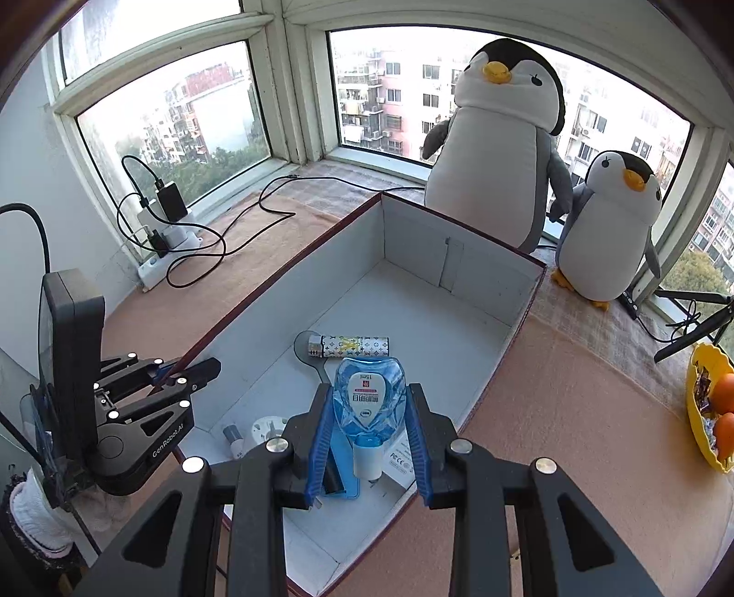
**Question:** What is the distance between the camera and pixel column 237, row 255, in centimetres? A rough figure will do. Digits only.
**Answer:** 40

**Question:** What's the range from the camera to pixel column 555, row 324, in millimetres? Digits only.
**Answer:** 297

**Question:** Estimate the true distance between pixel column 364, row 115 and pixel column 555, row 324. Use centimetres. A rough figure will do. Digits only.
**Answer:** 52

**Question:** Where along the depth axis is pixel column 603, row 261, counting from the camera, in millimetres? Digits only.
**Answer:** 263

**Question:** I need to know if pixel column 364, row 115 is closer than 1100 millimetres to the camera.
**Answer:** Yes

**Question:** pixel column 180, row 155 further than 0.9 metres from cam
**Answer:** No

